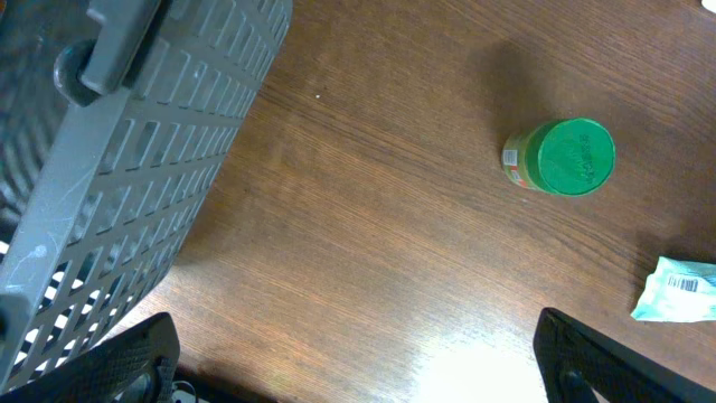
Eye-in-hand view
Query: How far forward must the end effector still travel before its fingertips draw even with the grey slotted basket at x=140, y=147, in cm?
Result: 10.5 cm.
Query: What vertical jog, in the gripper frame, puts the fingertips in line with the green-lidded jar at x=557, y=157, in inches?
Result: 1.1 in down.
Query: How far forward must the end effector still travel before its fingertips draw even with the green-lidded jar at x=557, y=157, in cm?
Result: 22.0 cm.
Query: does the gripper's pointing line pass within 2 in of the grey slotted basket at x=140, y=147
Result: Nope.
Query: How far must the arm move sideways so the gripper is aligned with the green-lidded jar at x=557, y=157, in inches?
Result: 6.6 in right.
